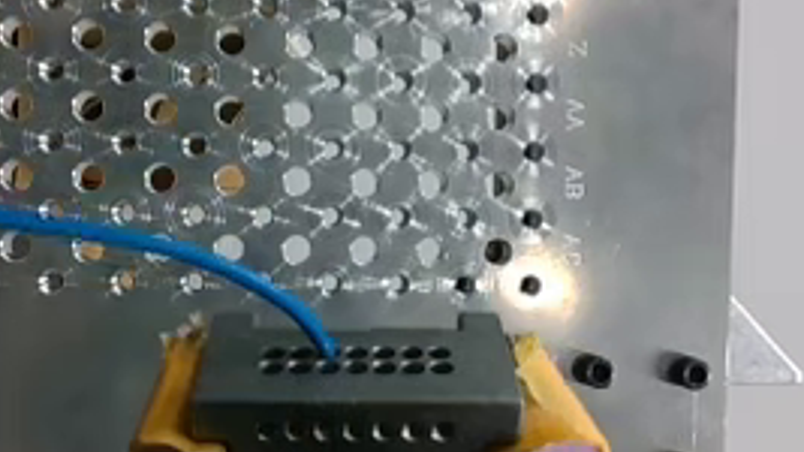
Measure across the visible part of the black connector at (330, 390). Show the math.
True size: about 3.9 cm
Edges: (197, 390), (519, 390)
Apparent size = 519 - 197 = 322 px
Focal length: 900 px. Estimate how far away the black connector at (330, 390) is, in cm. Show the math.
Distance = focal length * true size / apparent size = 900 * 3.9 / 322 = 10.9 cm
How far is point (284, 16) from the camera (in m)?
0.263
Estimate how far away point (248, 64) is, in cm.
26.2
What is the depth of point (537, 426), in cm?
11.1
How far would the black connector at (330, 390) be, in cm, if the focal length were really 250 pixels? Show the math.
Distance = focal length * true size / apparent size = 250 * 3.9 / 322 = 3.0 cm
